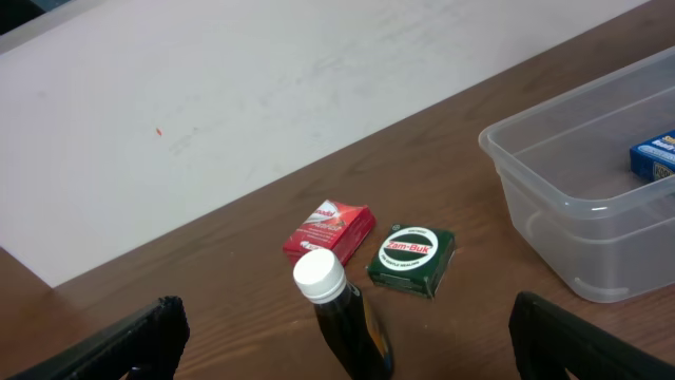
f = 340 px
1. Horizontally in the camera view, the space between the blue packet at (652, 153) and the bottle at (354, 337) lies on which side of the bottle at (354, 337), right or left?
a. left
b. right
b. right
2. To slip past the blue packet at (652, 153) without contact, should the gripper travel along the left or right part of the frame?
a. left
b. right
a. left
